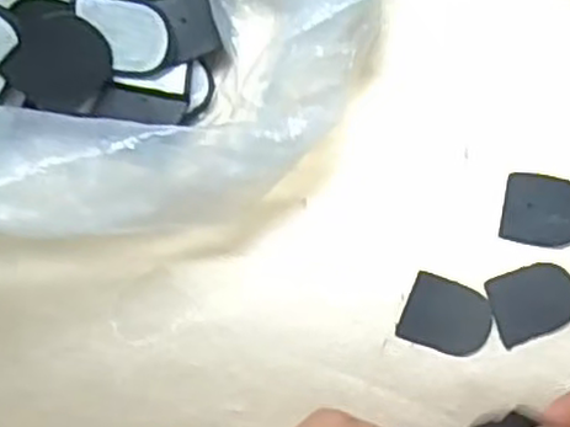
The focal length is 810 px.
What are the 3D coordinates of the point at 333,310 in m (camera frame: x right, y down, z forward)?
(0.019, 0.038, 0.315)

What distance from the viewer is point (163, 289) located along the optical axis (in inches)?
12.89

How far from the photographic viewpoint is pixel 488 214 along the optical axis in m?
0.315

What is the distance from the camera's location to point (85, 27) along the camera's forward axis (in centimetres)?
32.9

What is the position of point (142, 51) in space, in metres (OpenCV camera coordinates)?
(-0.047, -0.057, 0.329)

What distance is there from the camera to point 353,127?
331 millimetres

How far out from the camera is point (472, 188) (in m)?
0.319

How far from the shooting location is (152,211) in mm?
314

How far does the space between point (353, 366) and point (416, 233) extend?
5.7 cm

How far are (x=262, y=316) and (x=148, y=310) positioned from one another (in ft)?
0.137

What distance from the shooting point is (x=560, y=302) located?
0.301m

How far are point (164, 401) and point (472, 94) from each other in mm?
167

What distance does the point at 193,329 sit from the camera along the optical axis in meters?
0.322

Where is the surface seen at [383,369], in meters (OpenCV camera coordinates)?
(0.037, 0.059, 0.305)

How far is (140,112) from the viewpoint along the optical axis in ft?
1.099

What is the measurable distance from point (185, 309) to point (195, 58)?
0.095 meters
